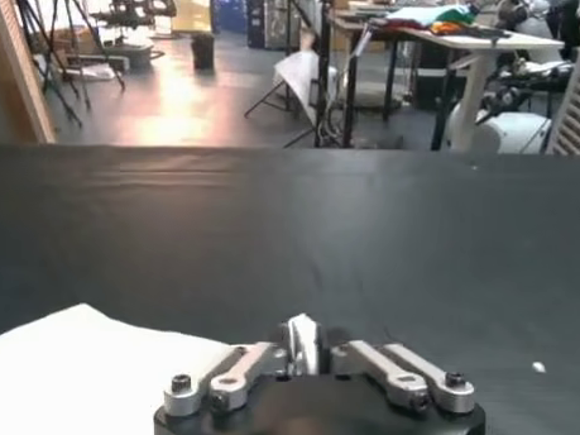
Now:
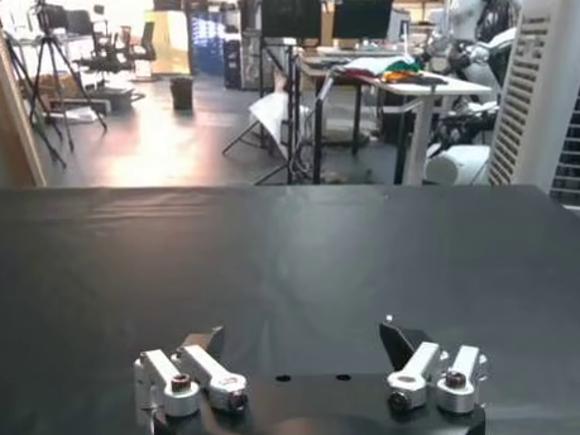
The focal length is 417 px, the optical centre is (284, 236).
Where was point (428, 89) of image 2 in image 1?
[488, 42]
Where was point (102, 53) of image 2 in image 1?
[121, 7]
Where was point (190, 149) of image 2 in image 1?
[210, 111]
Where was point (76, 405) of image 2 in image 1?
out of view
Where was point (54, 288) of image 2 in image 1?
[24, 289]
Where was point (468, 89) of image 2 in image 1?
[534, 43]
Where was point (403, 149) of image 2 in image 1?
[443, 115]
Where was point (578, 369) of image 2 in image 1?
out of view
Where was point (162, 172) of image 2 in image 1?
[181, 134]
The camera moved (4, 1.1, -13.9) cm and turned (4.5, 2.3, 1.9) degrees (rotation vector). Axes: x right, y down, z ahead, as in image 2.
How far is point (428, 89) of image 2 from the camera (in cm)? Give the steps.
In image 1: (488, 42)
Lens distortion: small
With the camera's turn undone = (488, 42) rotated by (-4.5, -2.3, -1.9) degrees = (456, 78)
Shift in x = 456 - 428 = 28 px
Pixels from centre = 456 - 284 = 172 px
Depth = (focal length * move right - pixels from centre * move ahead) / shift = (417 * 4 - 172 * (-13.9)) / 28 = (1668 - (-2390.8)) / 28 = 4058.8 / 28 = 145.0 cm
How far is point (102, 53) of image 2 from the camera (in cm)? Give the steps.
In image 1: (121, 7)
Lens distortion: small
With the camera's turn undone = (121, 7) rotated by (-4.5, -2.3, -1.9) degrees = (101, 50)
Shift in y = 50 - 53 = -3 px, too small to triangulate
Depth: about 531.0 cm
